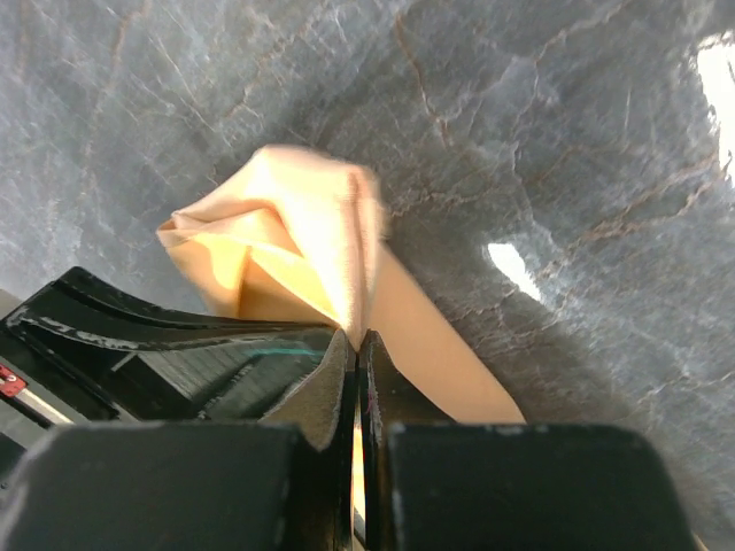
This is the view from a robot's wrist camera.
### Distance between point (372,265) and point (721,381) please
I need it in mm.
122 millimetres

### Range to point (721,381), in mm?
148 millimetres

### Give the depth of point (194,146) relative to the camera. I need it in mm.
198 millimetres

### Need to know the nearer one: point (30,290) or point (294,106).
point (294,106)

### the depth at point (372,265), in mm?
150 millimetres

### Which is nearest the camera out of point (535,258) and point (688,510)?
point (535,258)

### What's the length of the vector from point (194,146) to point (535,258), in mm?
150 millimetres

